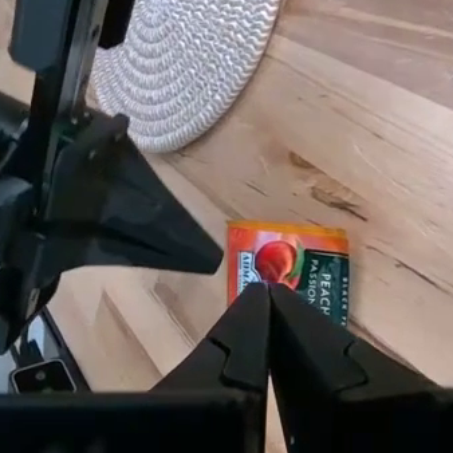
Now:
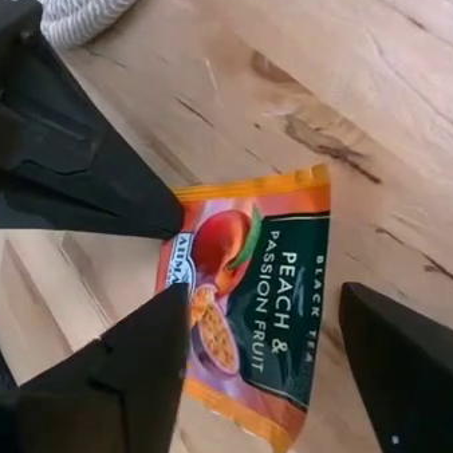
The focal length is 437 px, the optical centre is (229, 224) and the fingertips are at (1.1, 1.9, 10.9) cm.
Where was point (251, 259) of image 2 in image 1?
[300, 275]
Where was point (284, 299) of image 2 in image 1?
[325, 299]
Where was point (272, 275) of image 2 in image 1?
[316, 286]
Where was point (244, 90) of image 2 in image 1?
[285, 174]
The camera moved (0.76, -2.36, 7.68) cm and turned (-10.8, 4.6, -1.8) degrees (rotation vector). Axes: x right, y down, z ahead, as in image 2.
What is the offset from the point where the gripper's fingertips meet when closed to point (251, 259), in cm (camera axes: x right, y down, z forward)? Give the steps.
Match in image 1: (300, 275)
Lens distortion: small
With the camera's turn undone = (300, 275) rotated by (10.8, -4.6, 1.8) degrees = (264, 194)
Parallax in y = 194 − 259 = -65 px
Pixels from centre = 194 − 224 = -30 px
Depth = (focal length × move down − pixels from centre × move ahead) / parallax = (437 × (-2.36) − (-30) × 7.68) / (-65) = (-1031.32 − (-230.4)) / (-65) = -800.92 / (-65) = 12.3 cm
Right of the camera = (x − centre x) × depth / focal length = (251 − 229) × 12.3 / 437 = 0.6 cm
Down from the camera = (y − centre y) × depth / focal length = (259 − 224) × 12.3 / 437 = 1.0 cm
Offset = (right, down, depth) − fingertips = (0.6, 1.0, 12.3) − (1.1, 1.9, 10.9) = (-0.5, -0.9, 1.4) cm
If I closed now, would that point be between the fingertips? no
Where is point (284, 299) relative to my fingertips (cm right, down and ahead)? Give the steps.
Match in image 1: (325, 299)
Lens distortion: small
With the camera's turn undone = (325, 299) rotated by (10.8, -4.6, 1.8) degrees = (287, 218)
Parallax in y = 218 − 299 = -81 px
Pixels from centre = 218 − 224 = -6 px
Depth = (focal length × move down − pixels from centre × move ahead) / parallax = (437 × (-2.36) − (-6) × 7.68) / (-81) = (-1031.32 − (-46.08)) / (-81) = -985.24 / (-81) = 12.2 cm
Right of the camera = (x − centre x) × depth / focal length = (284 − 229) × 12.2 / 437 = 1.5 cm
Down from the camera = (y − centre y) × depth / focal length = (299 − 224) × 12.2 / 437 = 2.1 cm
Offset = (right, down, depth) − fingertips = (1.5, 2.1, 12.2) − (1.1, 1.9, 10.9) = (0.4, 0.2, 1.3) cm
If I closed now, would that point be between the fingertips? maybe
